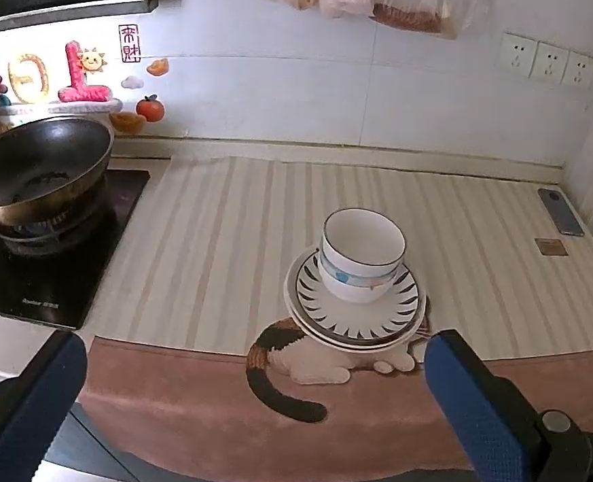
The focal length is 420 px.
(1) how far apart the desk at (223, 225) and the plates at (356, 313)
[m] Return JSON.
Solution: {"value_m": 0.293}
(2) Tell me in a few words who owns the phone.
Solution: Can't tell from the photo.
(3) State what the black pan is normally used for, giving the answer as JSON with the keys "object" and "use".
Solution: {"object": "black pan", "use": "cooking food"}
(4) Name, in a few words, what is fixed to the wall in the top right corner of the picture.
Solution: White electrical sockets
